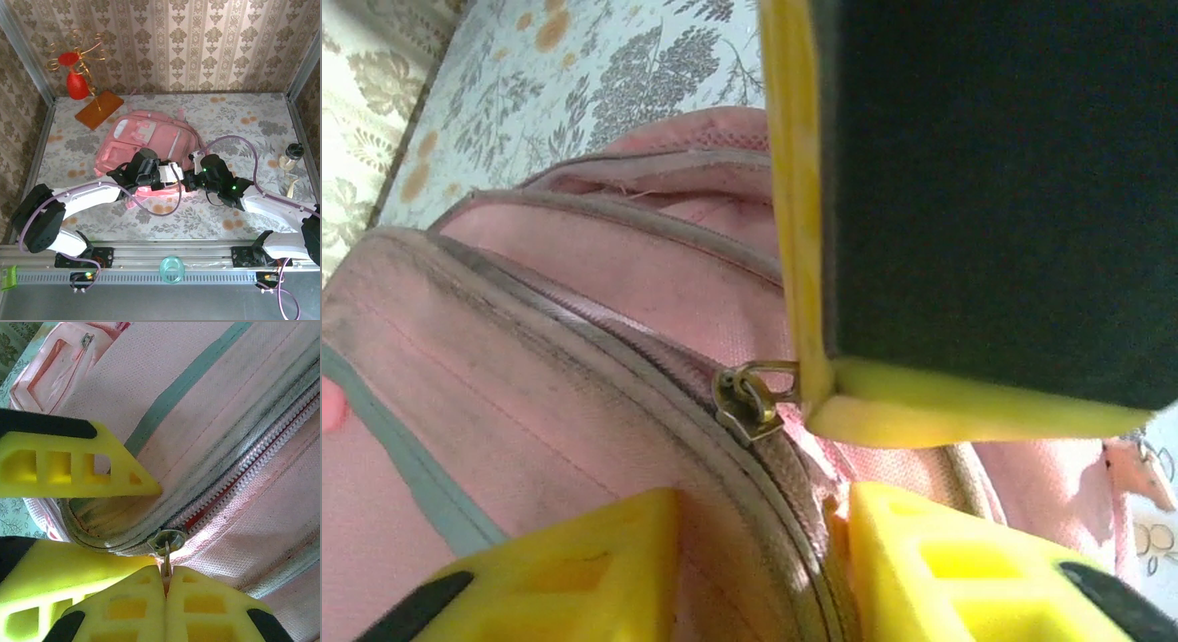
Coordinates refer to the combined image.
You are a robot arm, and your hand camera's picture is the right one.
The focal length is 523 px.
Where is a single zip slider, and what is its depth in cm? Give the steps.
Pixel: (747, 399)
Opposite edges: (755, 362), (755, 440)
Span in the image = 440 - 362 = 78 px
Real span ≈ 1.3 cm
Distance = focal length * real span / span in the image = 523 * 1.3 / 78 = 8.7 cm
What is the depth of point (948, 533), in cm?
7.2
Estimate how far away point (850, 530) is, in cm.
8.7
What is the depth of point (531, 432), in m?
0.11
